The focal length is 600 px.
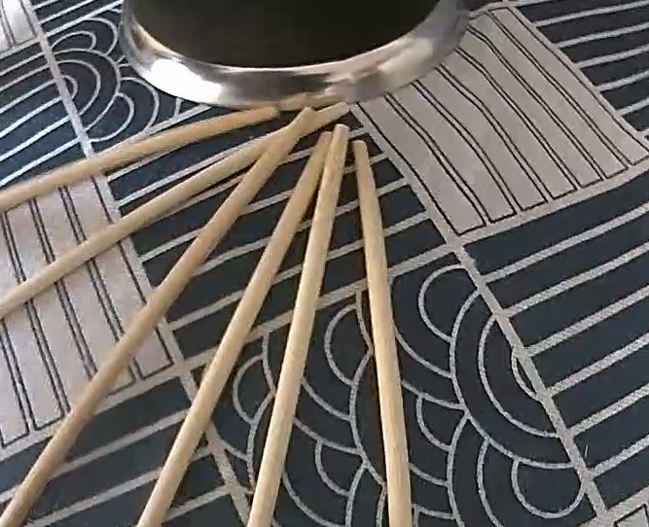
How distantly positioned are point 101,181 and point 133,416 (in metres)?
0.07

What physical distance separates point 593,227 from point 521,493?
0.245 feet

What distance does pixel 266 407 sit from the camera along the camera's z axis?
0.14 meters

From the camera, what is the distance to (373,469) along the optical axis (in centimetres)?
12.8

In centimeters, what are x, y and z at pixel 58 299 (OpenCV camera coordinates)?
(-7.2, 0.8, 15.2)

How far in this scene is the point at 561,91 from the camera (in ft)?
0.58

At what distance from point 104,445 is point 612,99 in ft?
0.60

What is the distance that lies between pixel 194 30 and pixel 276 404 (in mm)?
108

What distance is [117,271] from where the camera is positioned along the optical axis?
0.506 ft

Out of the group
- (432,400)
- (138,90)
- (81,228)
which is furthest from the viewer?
(138,90)

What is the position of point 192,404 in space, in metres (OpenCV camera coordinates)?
(-0.031, 0.033, 0.135)

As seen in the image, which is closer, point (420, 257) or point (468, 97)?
point (420, 257)

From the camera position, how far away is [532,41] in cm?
18.7

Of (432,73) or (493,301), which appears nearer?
(493,301)

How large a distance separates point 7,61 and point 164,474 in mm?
173

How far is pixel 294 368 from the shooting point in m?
0.14

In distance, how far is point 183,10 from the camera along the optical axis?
156 millimetres

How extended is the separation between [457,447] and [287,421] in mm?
40

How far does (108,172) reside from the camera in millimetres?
170

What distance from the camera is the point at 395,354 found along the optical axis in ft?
0.45

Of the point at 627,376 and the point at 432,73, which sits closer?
the point at 627,376

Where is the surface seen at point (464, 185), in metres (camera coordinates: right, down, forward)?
(0.038, -0.022, 0.160)

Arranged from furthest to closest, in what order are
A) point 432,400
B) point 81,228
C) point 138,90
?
point 138,90
point 81,228
point 432,400
